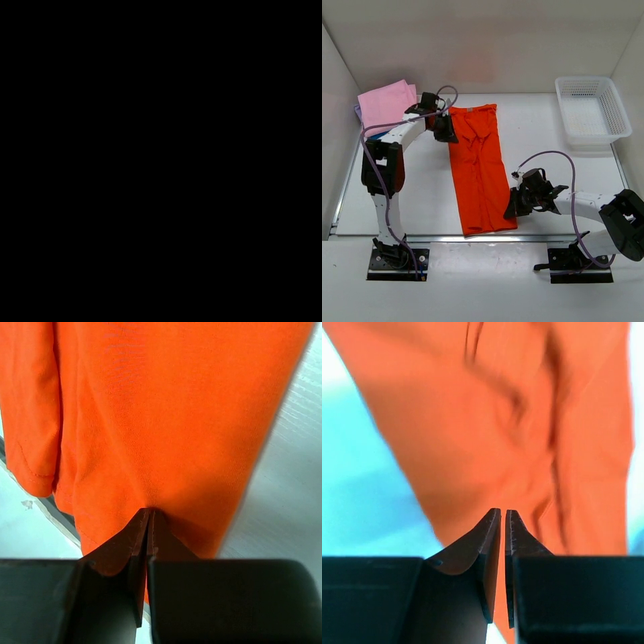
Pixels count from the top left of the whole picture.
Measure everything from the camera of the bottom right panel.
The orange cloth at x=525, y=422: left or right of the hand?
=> Right
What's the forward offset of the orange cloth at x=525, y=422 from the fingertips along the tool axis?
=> Approx. 96 mm
